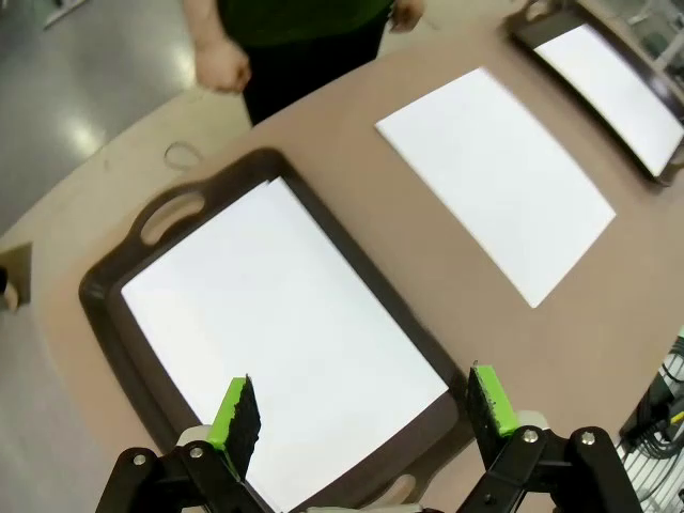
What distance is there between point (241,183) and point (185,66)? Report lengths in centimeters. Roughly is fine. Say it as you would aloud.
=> one hundred fifty-three centimetres
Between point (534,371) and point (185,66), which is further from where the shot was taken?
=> point (185,66)
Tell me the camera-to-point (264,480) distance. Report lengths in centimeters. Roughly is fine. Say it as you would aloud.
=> thirty-four centimetres
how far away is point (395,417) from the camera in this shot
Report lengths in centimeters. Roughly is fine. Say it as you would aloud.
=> thirty-six centimetres
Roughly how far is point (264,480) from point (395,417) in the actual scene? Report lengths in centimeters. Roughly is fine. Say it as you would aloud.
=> fifteen centimetres
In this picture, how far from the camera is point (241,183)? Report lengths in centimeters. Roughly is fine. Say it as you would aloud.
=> forty-three centimetres
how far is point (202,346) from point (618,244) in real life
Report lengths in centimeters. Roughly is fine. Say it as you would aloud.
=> fifty-four centimetres
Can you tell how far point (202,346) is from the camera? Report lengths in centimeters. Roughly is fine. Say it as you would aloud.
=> thirty-eight centimetres
